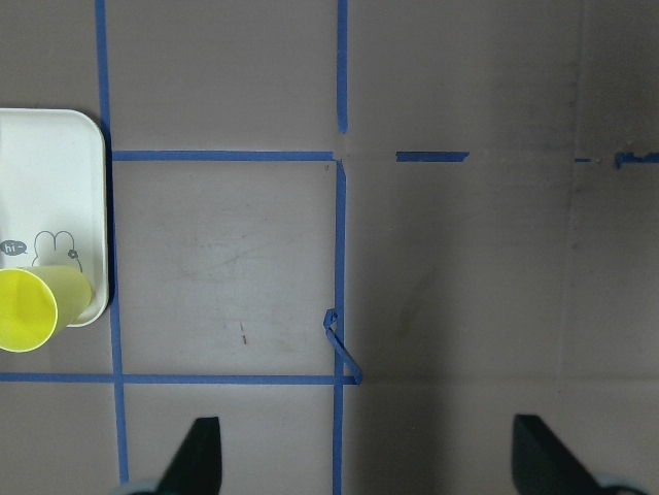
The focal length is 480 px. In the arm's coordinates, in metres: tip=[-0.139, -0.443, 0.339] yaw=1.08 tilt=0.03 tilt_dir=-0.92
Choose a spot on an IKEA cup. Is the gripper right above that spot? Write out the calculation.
IKEA cup: at (39, 308)
Going straight down, the gripper lands at: (347, 262)
Gap right in the picture ~ -0.311 m
Gap up in the picture ~ -0.039 m
Picture right, in the arm's axes = (cos(yaw), sin(yaw)) = (cos(1.08), sin(1.08)) = (0.471, 0.882)
Picture up, in the arm's axes = (-sin(yaw), cos(yaw)) = (-0.882, 0.471)
Move = gap right * picture right + gap up * picture up = -0.311 * (0.471, 0.882) + (-0.039) * (-0.882, 0.471) = (-0.112, -0.293) m
New position = tip + move = (-0.139, -0.443) + (-0.112, -0.293) = (-0.251, -0.736) m
Length of the move = sqrt((-0.112)**2 + (-0.293)**2) = 0.314 m
Lined up (within 0.02 m)? 0.314 >= 0.02, so no
